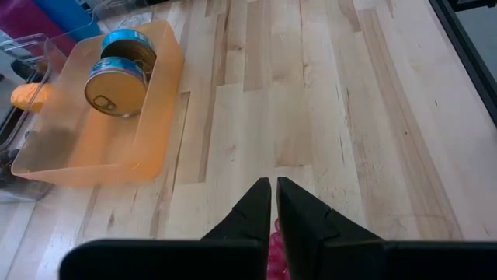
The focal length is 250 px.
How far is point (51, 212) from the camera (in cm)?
35.5
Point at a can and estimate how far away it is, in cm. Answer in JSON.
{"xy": [116, 82], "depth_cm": 35.6}
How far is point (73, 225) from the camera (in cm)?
33.4
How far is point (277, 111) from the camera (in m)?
0.34
